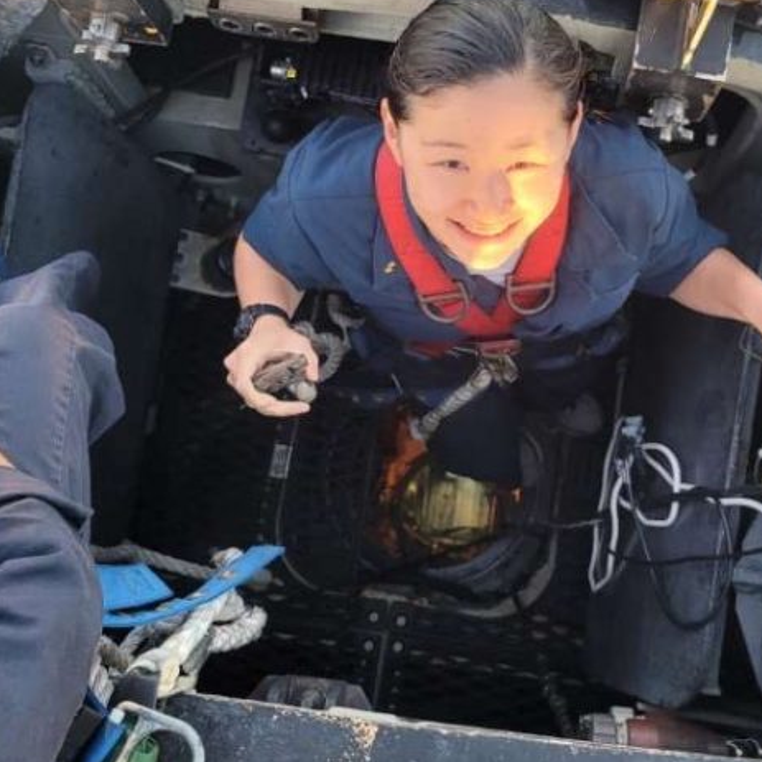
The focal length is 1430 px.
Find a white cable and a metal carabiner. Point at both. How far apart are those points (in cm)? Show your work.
White cable: pixel (629, 502), depth ≈ 174.8 cm
Metal carabiner: pixel (127, 751), depth ≈ 115.9 cm
Offset across the image ≈ 48.9 cm
Depth offset = 174.8 − 115.9 = 58.9 cm
Total distance = √(offset across the image² + depth offset²) = √(48.9² + 58.9²) = 76.6 cm
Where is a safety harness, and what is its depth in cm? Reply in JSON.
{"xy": [458, 298], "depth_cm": 145.2}
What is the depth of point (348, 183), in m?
1.406
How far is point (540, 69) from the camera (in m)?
1.221
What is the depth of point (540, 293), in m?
1.463
